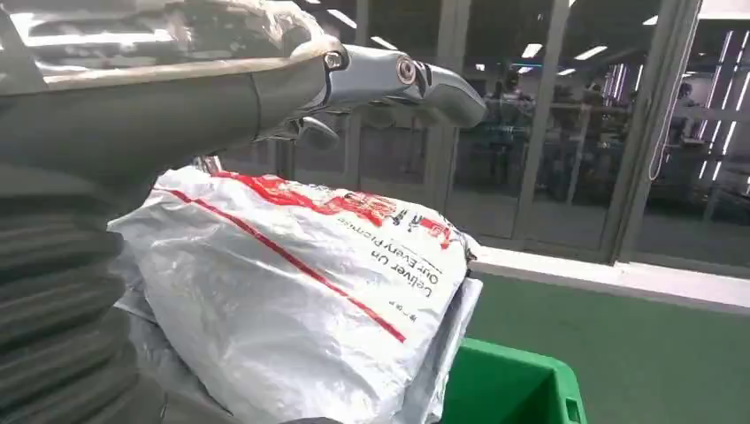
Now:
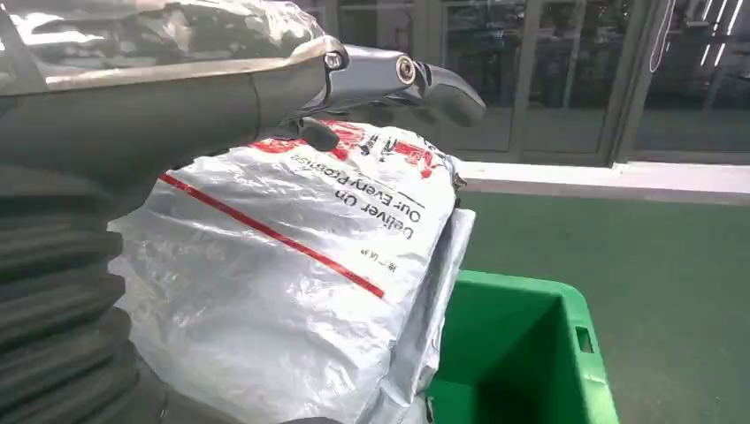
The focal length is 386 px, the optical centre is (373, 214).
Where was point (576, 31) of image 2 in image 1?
[580, 134]
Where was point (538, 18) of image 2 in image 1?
[545, 120]
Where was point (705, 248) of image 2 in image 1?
[697, 351]
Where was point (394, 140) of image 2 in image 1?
[419, 216]
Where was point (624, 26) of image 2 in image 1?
[625, 136]
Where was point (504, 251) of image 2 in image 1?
[503, 331]
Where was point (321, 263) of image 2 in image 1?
[358, 308]
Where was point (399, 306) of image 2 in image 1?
[415, 352]
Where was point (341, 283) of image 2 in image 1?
[371, 326]
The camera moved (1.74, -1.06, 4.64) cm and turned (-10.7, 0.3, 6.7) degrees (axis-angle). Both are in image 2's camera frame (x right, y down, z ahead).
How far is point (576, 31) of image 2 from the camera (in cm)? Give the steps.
In image 1: (580, 134)
Lens distortion: small
With the camera's turn undone = (580, 134) rotated by (10.7, -0.3, -6.7) degrees = (575, 30)
Shift in x = 575 − 576 = -1 px, too small to triangulate
Depth by eye ≈ 260.3 cm
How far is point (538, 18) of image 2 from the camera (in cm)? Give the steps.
In image 1: (545, 120)
Lens distortion: small
With the camera's turn undone = (545, 120) rotated by (10.7, -0.3, -6.7) degrees = (537, 18)
Shift in x = 537 − 538 = -1 px, too small to triangulate
Depth by eye ≈ 261.2 cm
